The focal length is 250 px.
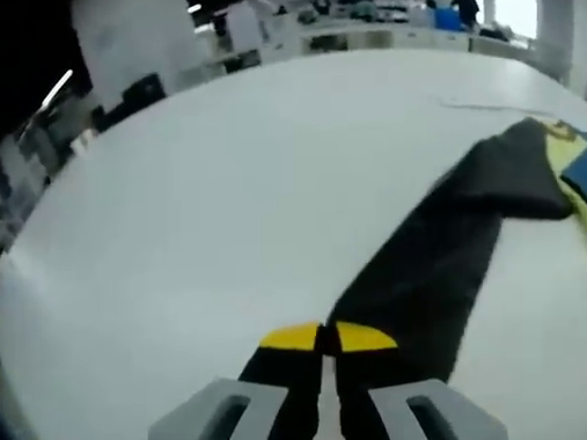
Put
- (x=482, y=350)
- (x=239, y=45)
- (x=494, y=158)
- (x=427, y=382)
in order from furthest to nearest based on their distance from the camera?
(x=239, y=45), (x=494, y=158), (x=482, y=350), (x=427, y=382)

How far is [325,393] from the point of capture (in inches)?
4.57

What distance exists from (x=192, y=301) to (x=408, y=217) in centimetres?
18.6

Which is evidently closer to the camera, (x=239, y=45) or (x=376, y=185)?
(x=376, y=185)

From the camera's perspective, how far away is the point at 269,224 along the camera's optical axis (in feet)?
0.72

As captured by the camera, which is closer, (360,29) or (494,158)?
(494,158)

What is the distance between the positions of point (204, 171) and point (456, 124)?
357 millimetres

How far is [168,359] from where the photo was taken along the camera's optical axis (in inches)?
5.90

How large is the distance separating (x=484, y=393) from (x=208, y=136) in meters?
0.49

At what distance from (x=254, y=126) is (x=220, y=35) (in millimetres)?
2232

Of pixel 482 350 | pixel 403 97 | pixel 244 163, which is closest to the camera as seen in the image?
pixel 482 350

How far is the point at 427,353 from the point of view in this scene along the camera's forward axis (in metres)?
0.11

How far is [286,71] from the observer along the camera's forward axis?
0.65m

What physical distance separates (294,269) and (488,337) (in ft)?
0.48

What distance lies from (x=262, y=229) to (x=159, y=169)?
0.28m

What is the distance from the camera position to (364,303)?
0.14 meters

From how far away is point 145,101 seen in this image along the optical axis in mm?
1751

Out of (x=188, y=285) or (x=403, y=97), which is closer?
(x=188, y=285)

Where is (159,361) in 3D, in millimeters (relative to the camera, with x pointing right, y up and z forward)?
(-109, -109, 149)

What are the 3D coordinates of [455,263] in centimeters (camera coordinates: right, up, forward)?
(11.1, -3.1, 14.3)

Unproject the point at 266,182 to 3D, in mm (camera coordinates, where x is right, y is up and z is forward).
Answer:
(-29, 40, 265)

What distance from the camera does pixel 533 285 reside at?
0.367 ft

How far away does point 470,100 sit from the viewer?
1.047ft
